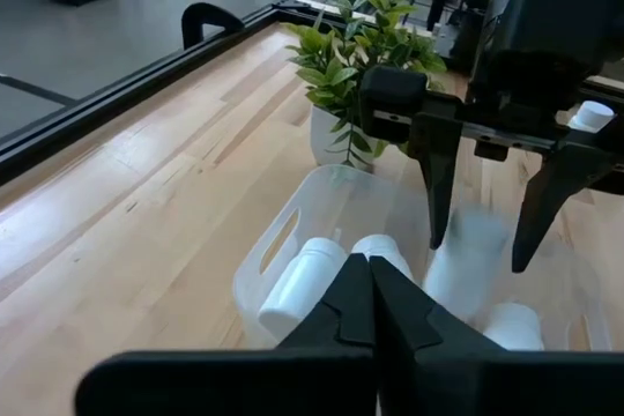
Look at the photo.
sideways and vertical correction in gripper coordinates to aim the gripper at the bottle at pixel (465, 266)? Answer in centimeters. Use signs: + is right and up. [+7.2, -6.1]
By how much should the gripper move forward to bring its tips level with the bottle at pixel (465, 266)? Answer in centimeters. 11.9
